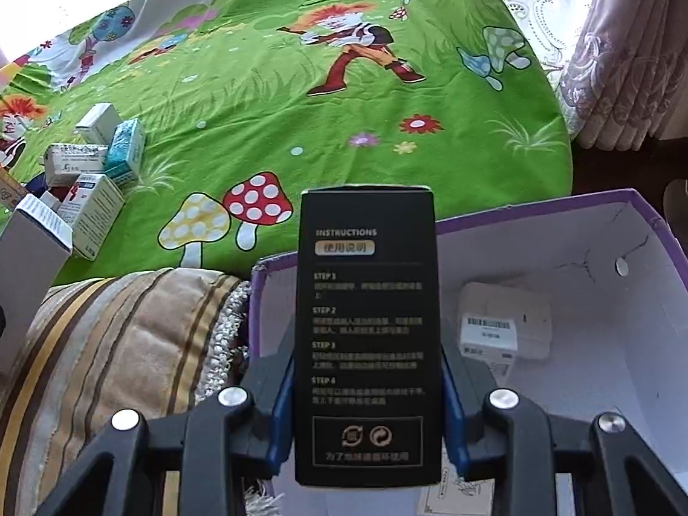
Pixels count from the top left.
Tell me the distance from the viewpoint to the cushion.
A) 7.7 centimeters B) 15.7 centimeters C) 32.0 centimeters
B)
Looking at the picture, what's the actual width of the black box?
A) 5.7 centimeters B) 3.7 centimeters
B)
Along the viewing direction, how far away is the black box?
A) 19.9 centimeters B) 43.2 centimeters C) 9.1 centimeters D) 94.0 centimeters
C)
